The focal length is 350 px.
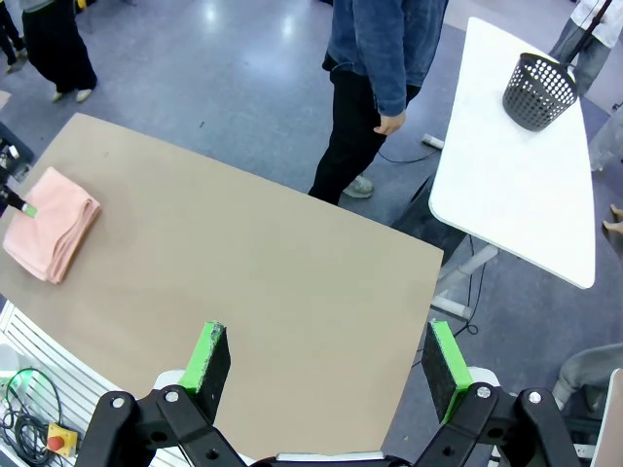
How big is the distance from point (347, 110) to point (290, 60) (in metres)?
1.586

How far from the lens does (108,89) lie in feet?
6.990

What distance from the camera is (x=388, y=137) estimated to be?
2.097 m

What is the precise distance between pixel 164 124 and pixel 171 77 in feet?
1.547

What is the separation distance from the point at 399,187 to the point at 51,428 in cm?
194.4

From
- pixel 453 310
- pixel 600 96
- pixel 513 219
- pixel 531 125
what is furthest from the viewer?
pixel 600 96

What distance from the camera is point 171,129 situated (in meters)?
1.993

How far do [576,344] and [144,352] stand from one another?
2195mm

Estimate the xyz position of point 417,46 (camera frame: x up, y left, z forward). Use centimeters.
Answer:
(53.1, -28.6, 83.2)

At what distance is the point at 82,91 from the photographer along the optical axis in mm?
2070

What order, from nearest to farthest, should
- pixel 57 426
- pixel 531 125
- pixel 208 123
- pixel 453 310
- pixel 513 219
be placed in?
pixel 57 426
pixel 513 219
pixel 531 125
pixel 453 310
pixel 208 123

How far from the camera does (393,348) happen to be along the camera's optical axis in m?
0.721

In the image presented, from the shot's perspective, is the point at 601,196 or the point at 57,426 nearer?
the point at 57,426

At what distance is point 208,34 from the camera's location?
2.421m

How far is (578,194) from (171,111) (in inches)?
88.24

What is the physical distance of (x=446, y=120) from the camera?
220.4cm

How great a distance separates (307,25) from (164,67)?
120.8cm

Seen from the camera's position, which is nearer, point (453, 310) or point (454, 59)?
point (453, 310)

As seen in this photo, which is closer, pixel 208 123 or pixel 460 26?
pixel 208 123

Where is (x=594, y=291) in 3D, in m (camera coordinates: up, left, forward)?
(-0.338, -1.847, 1.756)

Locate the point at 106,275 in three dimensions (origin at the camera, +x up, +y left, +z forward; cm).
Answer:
(-8.5, 48.8, 73.0)

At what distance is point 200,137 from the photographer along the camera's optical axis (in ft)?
6.502

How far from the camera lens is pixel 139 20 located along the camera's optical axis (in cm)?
252.0
